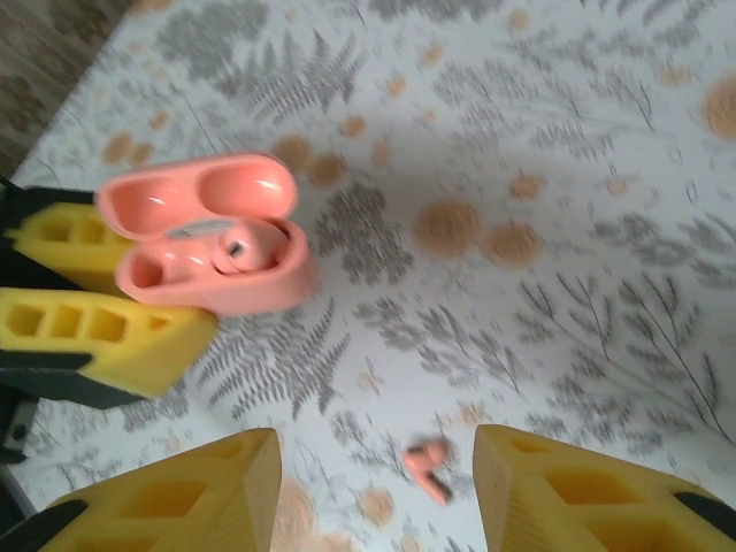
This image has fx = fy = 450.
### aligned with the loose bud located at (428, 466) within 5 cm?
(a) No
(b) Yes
a

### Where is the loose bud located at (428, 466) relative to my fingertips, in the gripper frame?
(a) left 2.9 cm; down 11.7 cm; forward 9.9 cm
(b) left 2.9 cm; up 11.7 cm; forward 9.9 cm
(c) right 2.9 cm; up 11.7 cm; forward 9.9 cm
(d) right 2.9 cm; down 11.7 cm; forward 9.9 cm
d

